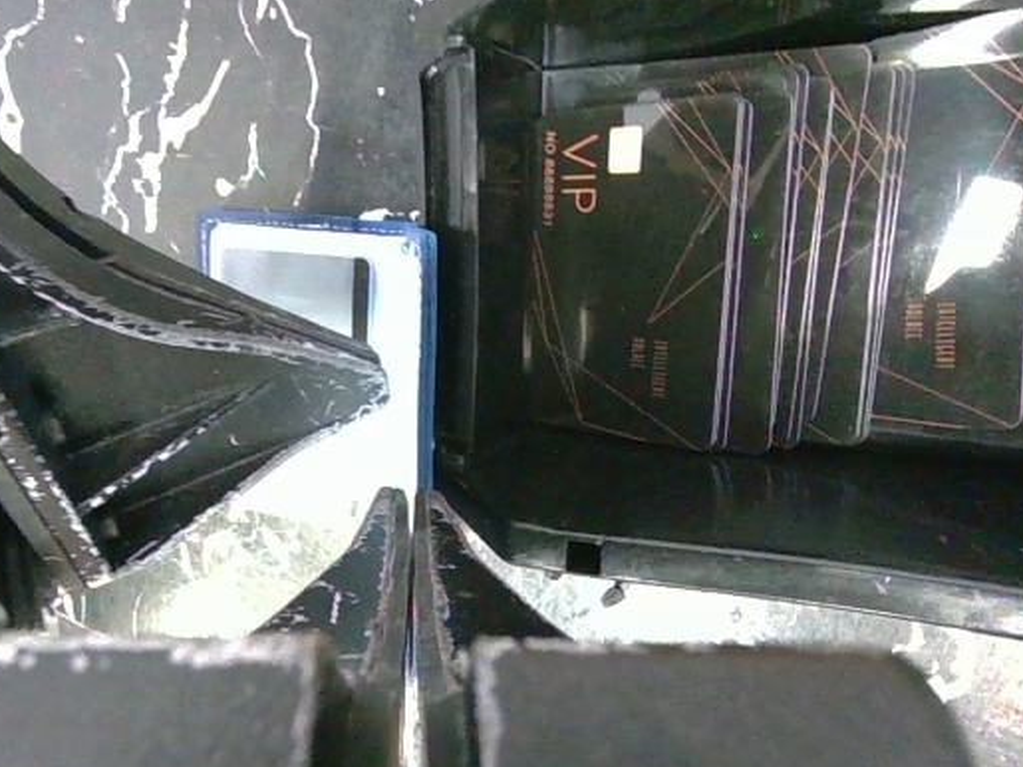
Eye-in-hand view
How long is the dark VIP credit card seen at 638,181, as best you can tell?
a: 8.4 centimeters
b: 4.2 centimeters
a
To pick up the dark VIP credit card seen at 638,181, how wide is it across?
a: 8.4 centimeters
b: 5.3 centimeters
b
